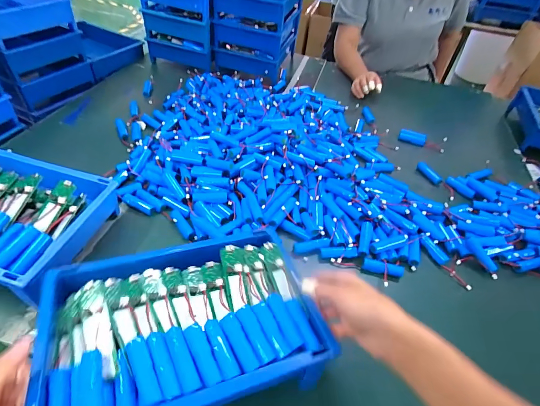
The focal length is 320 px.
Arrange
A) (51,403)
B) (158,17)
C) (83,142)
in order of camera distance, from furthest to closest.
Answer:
(158,17) → (83,142) → (51,403)

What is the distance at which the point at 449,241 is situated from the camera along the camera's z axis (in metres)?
0.596

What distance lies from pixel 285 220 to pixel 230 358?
30.0cm

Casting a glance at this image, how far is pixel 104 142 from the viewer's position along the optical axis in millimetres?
861

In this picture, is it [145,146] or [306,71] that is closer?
[145,146]

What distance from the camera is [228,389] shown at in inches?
13.05

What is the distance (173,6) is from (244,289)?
89.2 centimetres

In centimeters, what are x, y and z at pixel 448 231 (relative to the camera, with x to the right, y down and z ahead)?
(34.4, 5.4, 61.4)

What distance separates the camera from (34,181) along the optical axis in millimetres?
525

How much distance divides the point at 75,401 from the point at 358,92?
3.089 ft

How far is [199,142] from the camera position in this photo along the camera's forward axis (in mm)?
741

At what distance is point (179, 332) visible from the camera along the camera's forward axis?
350 mm

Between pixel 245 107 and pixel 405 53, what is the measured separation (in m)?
0.695

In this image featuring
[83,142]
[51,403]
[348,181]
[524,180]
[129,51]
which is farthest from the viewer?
[129,51]

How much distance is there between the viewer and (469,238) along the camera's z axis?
57.6cm

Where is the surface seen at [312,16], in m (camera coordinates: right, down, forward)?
(0.332, -1.460, 2.504)

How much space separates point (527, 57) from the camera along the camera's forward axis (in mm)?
1368

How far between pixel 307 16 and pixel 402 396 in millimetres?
2719

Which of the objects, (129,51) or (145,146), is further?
(129,51)

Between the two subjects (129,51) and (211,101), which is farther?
(129,51)

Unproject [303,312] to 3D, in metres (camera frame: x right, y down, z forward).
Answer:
(0.042, 0.138, 0.400)

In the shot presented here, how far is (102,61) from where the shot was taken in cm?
96.2

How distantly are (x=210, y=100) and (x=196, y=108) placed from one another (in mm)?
59
